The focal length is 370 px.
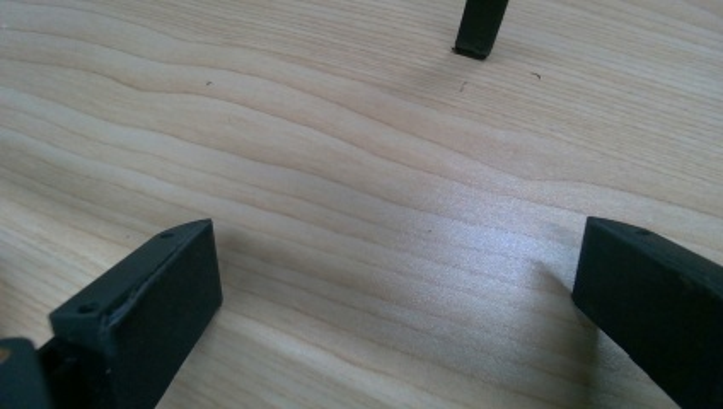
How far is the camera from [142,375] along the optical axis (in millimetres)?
52

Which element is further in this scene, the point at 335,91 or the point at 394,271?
the point at 335,91

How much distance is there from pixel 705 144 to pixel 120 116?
0.164 metres

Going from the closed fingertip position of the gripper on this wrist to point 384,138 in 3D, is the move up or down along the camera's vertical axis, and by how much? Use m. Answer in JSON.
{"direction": "up", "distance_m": 0.024}

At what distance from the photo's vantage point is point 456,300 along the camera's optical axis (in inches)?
3.22

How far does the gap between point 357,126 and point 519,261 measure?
5.5cm

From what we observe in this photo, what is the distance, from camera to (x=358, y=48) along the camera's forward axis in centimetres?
11.9

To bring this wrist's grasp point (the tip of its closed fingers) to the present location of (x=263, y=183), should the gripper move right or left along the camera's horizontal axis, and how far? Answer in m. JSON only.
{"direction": "left", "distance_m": 0.034}

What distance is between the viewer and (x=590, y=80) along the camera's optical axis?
0.112 metres

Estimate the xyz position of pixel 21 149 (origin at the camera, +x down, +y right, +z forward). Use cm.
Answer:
(-1.5, -9.2, 10.0)

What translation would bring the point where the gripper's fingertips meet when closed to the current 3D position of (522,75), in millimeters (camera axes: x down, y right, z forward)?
(-46, 41, 1)

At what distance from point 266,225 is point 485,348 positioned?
0.185 ft

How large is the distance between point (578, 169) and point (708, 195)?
3.2 cm

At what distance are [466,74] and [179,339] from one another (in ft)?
0.336

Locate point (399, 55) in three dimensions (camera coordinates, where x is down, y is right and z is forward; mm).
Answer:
(-47, 12, 117)

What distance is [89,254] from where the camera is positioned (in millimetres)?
87

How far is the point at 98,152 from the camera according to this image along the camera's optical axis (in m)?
0.100

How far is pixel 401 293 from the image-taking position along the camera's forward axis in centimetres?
8.3

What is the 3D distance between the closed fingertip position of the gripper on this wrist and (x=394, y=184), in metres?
0.021

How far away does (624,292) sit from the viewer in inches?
2.47

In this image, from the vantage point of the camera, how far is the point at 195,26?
0.406 ft

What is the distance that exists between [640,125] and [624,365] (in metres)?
0.068

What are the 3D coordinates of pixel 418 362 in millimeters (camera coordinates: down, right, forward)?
(33, 12, 76)

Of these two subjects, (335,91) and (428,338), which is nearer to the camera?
(428,338)

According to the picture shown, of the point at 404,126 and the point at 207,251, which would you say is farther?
the point at 404,126
